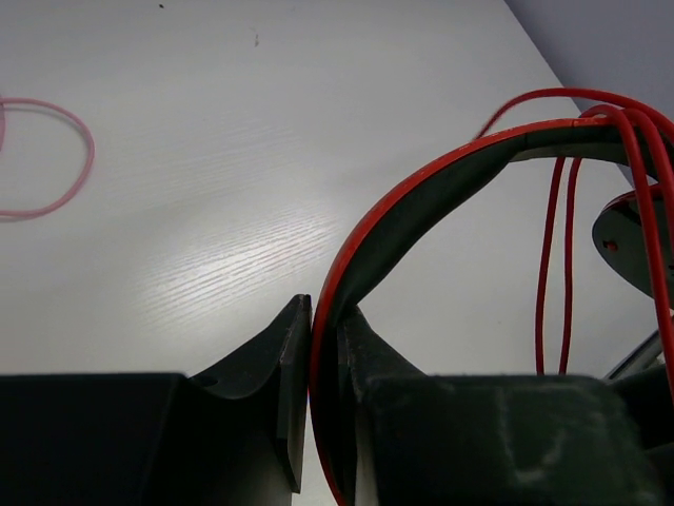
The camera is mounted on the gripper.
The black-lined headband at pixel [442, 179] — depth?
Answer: 11.9 centimetres
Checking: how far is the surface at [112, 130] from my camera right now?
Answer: 36.0 centimetres
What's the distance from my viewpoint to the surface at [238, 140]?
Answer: 40.1 centimetres
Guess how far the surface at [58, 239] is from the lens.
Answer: 31.5 centimetres
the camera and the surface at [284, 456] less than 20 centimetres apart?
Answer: yes
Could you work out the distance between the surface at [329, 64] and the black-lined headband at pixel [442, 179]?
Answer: 41.5 centimetres
